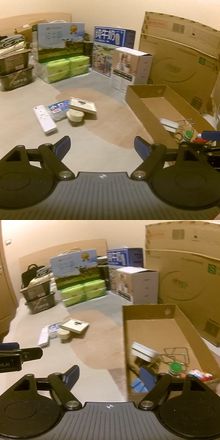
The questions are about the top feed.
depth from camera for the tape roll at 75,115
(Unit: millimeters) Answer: It's 340 millimeters away.
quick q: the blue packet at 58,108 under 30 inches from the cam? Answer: yes
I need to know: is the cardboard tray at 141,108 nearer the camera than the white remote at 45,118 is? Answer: no
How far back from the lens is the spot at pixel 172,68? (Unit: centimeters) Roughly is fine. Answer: Roughly 49 centimeters from the viewpoint.
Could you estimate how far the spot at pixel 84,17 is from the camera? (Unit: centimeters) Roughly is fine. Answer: About 138 centimeters from the camera.
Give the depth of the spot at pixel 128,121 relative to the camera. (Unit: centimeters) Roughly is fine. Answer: Roughly 41 centimeters from the viewpoint.
